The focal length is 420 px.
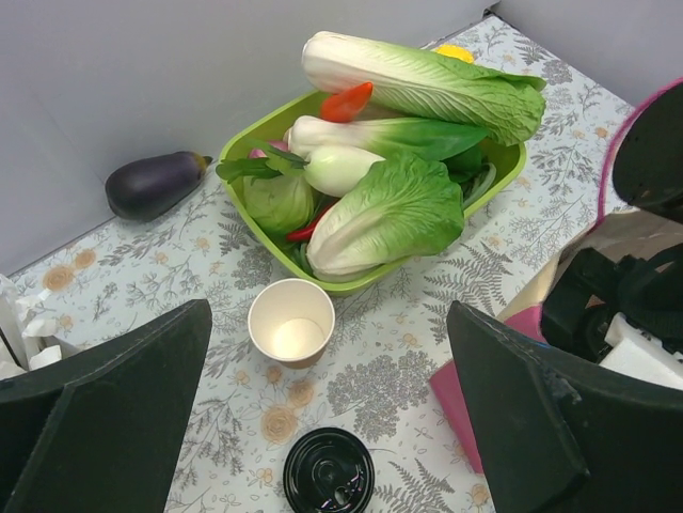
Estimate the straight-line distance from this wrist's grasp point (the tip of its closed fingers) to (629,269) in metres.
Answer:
0.225

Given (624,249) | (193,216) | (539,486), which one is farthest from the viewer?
(193,216)

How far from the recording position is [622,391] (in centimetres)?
7.2

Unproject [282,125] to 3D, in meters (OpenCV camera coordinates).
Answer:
(-0.071, -0.187, 0.583)

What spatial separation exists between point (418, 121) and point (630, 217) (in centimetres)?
30.1

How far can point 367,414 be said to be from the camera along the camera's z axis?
0.465 m

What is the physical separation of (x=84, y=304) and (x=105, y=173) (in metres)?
0.175

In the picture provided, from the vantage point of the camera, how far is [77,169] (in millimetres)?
531

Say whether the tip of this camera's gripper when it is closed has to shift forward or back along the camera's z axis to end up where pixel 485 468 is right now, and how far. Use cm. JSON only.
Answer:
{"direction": "back", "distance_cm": 3.4}

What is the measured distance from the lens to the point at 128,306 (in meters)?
0.533

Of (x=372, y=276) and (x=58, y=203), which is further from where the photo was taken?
(x=58, y=203)

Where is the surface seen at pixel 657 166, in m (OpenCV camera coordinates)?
(0.134, -0.039, 0.171)

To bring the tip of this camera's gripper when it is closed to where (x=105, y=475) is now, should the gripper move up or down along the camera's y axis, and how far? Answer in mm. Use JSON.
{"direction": "down", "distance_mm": 25}

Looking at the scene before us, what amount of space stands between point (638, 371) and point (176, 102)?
1.848 ft

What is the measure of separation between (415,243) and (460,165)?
15.0 cm

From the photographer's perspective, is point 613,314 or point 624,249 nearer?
point 613,314

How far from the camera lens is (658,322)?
222mm

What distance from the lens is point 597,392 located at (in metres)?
0.070

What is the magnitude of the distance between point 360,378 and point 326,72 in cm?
36.5

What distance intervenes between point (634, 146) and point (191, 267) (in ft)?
1.627

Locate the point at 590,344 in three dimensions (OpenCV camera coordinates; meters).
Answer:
(0.147, 0.048, 0.237)

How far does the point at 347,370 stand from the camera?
1.601ft

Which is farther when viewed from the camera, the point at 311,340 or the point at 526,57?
the point at 526,57

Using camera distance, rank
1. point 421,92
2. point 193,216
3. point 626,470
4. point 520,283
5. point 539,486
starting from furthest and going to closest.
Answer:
point 193,216 → point 520,283 → point 421,92 → point 539,486 → point 626,470

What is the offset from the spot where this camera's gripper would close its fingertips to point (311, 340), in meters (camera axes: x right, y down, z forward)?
(-0.025, 0.077, 0.350)

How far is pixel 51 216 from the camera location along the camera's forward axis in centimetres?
55.3

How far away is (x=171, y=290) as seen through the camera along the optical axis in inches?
21.33
